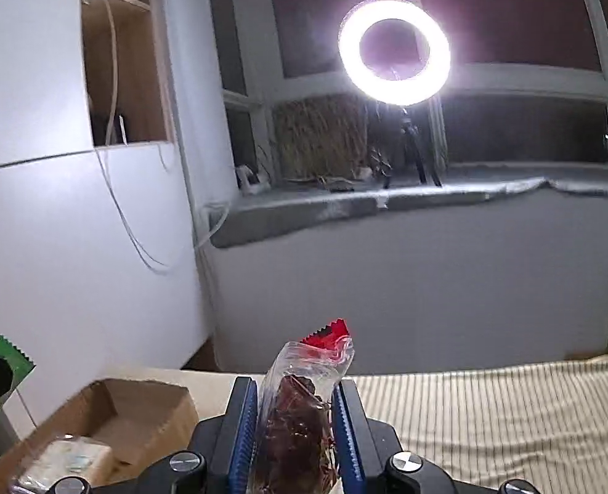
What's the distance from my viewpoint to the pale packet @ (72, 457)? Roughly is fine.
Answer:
about 29 cm
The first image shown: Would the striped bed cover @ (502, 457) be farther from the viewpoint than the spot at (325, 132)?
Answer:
nope
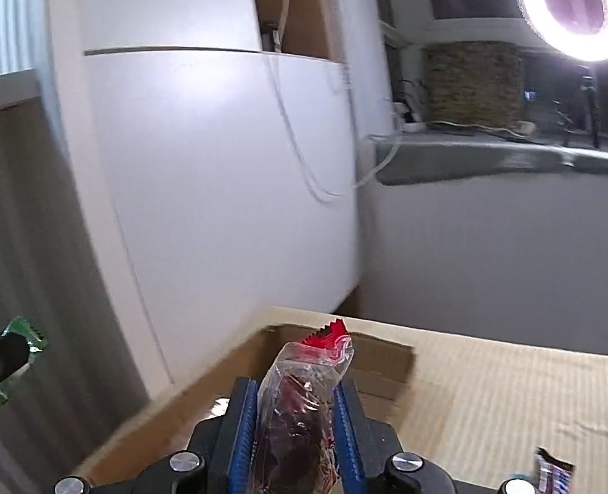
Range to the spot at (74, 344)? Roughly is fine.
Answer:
about 42 cm
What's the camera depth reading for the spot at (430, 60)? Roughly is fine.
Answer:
about 126 cm
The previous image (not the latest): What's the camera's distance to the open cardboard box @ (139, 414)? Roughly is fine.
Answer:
about 42 cm
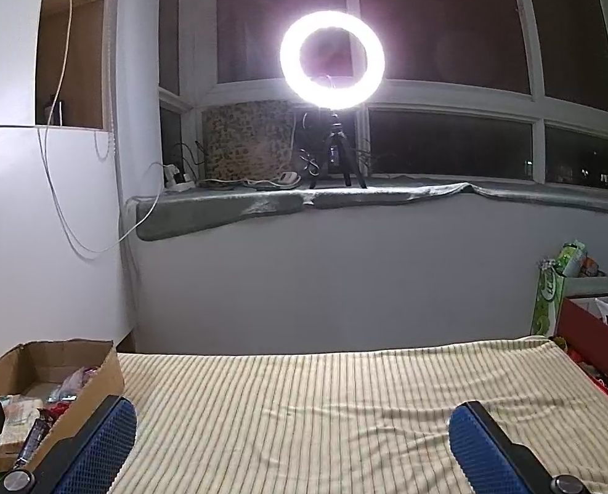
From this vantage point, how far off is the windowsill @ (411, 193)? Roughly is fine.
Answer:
about 85 cm
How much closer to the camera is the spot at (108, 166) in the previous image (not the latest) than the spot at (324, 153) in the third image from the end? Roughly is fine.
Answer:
114 cm
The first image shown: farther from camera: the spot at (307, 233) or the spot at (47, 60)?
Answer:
the spot at (307, 233)
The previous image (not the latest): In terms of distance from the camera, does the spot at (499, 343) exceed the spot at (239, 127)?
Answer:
nope
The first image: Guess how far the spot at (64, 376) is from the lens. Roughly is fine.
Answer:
about 49 cm
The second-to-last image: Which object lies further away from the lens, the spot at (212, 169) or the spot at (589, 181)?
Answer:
the spot at (589, 181)
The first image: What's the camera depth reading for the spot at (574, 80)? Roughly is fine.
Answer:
about 121 cm
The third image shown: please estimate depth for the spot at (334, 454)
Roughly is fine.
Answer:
about 30 cm
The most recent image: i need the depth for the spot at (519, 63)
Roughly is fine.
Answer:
about 146 cm
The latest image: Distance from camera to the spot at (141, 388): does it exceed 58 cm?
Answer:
nope
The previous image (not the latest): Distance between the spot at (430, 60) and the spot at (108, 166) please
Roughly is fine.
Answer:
about 131 cm
